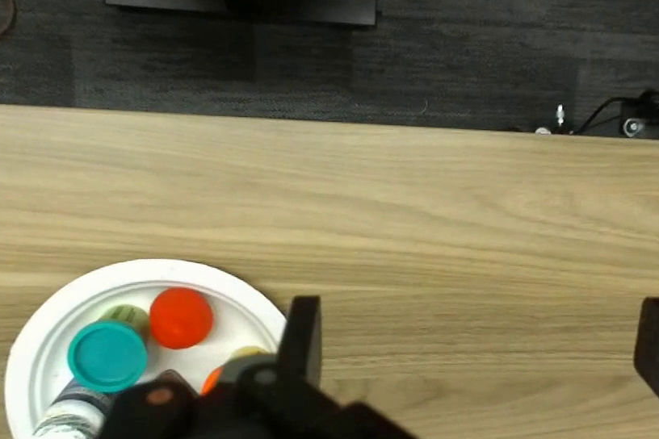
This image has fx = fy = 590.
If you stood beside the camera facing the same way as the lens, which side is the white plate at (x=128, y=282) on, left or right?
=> Left
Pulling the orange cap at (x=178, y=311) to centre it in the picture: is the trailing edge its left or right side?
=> Left
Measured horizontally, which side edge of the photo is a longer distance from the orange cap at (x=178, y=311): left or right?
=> Right
